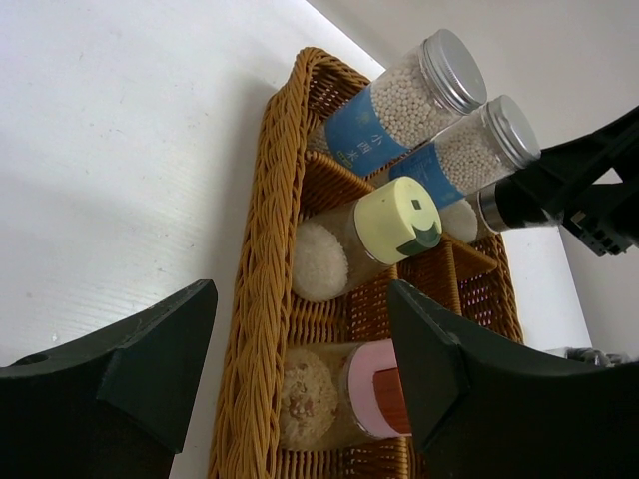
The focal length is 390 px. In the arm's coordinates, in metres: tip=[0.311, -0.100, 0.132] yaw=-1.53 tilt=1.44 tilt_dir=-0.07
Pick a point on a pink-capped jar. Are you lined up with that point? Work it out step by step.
Pink-capped jar: pixel (342, 396)
Spot straight below the gripper: (174, 350)
Offset right in the image ≈ 0.058 m
Offset up in the image ≈ -0.030 m
Image right, in the arm's axes = (cos(yaw), sin(yaw)) = (cos(-1.53), sin(-1.53)) = (0.041, -0.999)
Image up, in the arm's axes = (-sin(yaw), cos(yaw)) = (0.999, 0.041)
Move = offset right · image right + offset up · image up = 0.058 · (0.041, -0.999) + (-0.030) · (0.999, 0.041) = (-0.028, -0.059) m
Target = tip + move = (0.311, -0.100) + (-0.028, -0.059) = (0.283, -0.159) m
Distance to move = √((-0.028)² + (-0.059)²) = 0.065 m
Lined up (within 0.02 m)? 0.065 ≥ 0.02, so no
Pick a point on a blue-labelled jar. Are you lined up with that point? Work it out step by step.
Blue-labelled jar: pixel (435, 87)
Spot straight below the gripper: (174, 350)
Offset right in the image ≈ 0.081 m
Offset up in the image ≈ 0.151 m
Image right, in the arm's axes = (cos(yaw), sin(yaw)) = (cos(-1.53), sin(-1.53)) = (0.041, -0.999)
Image up, in the arm's axes = (-sin(yaw), cos(yaw)) = (0.999, 0.041)
Move = offset right · image right + offset up · image up = 0.081 · (0.041, -0.999) + 0.151 · (0.999, 0.041) = (0.154, -0.075) m
Target = tip + move = (0.311, -0.100) + (0.154, -0.075) = (0.465, -0.175) m
Distance to move = √(0.154² + (-0.075)²) = 0.171 m
Lined up (within 0.02 m)? 0.171 ≥ 0.02, so no
